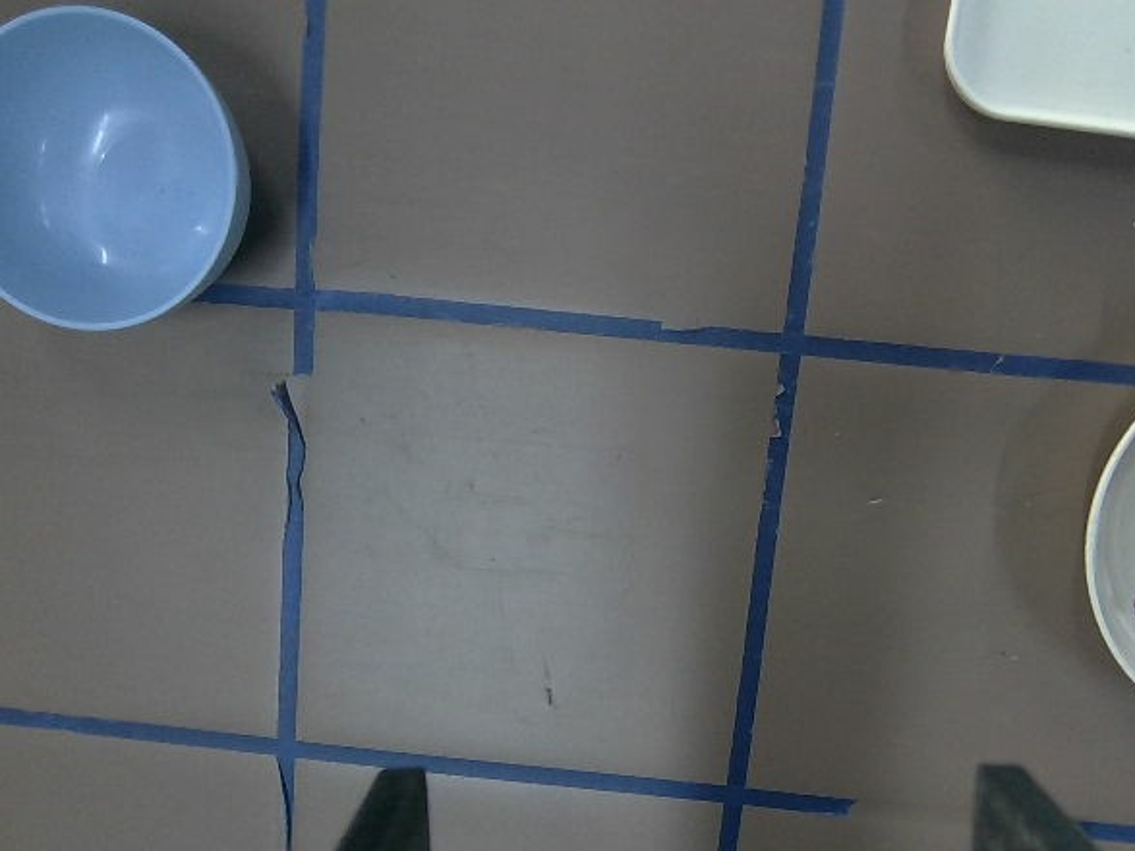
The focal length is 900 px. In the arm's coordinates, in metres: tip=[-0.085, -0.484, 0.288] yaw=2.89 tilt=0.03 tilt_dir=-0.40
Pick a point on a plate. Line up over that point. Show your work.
Plate: pixel (1132, 561)
Going straight down, the gripper lands at: (667, 518)
Error right in the image ≈ 0.228 m
Error up in the image ≈ -0.024 m
Image right, in the arm's axes = (cos(yaw), sin(yaw)) = (cos(2.89), sin(2.89)) = (-0.969, 0.249)
Image up, in the arm's axes = (-sin(yaw), cos(yaw)) = (-0.249, -0.969)
Move = error right · image right + error up · image up = 0.228 · (-0.969, 0.249) + (-0.024) · (-0.249, -0.969) = (-0.215, 0.080) m
New position = tip + move = (-0.085, -0.484) + (-0.215, 0.080) = (-0.300, -0.404) m
Distance to move = √((-0.215)² + 0.080²) = 0.229 m
Already lined up (within 0.02 m)? 0.229 ≥ 0.02, so no
